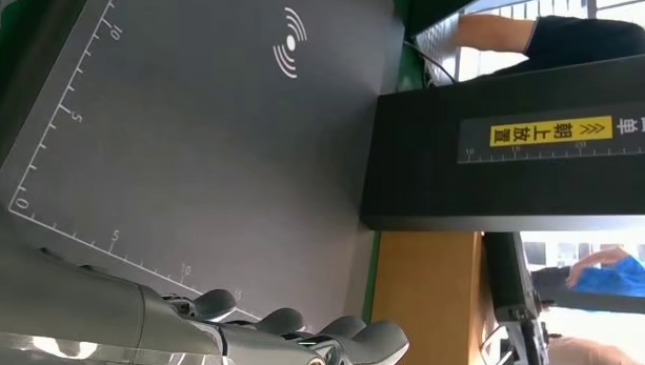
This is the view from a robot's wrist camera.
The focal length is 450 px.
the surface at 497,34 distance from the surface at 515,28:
3.9 cm.
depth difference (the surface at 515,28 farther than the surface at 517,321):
52.1 cm.
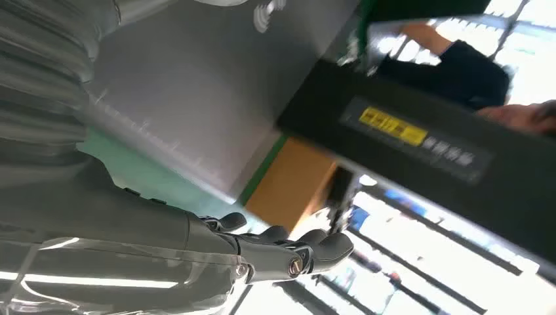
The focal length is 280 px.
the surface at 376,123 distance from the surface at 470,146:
11.3 cm.
